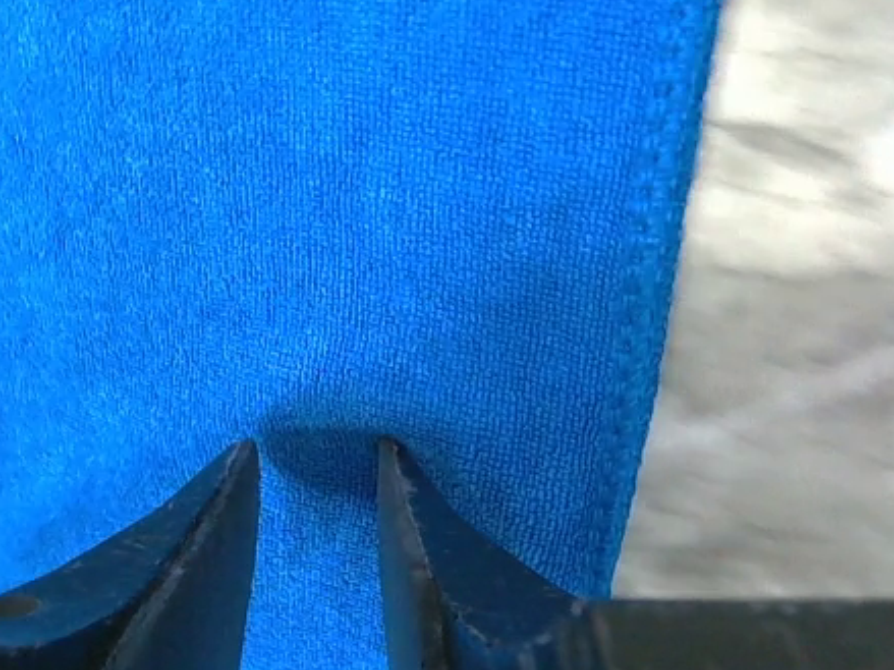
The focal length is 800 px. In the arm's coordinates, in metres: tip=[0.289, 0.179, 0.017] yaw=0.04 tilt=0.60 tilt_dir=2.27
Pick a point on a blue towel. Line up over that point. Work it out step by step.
Blue towel: pixel (80, 184)
Spot straight below the gripper: (320, 458)
Error right in the image: about -0.049 m
Error up in the image: about 0.048 m
Image right, in the arm's axes = (cos(yaw), sin(yaw)) = (cos(0.04), sin(0.04)) = (0.999, 0.040)
Image up, in the arm's axes = (-sin(yaw), cos(yaw)) = (-0.040, 0.999)
Move = error right * image right + error up * image up = -0.049 * (0.999, 0.040) + 0.048 * (-0.040, 0.999) = (-0.051, 0.046) m
Target = tip + move = (0.289, 0.179) + (-0.051, 0.046) = (0.238, 0.225) m
Distance to move = sqrt((-0.051)^2 + 0.046^2) = 0.069 m
Lined up to begin with (within 0.02 m)? 0.069 >= 0.02, so no
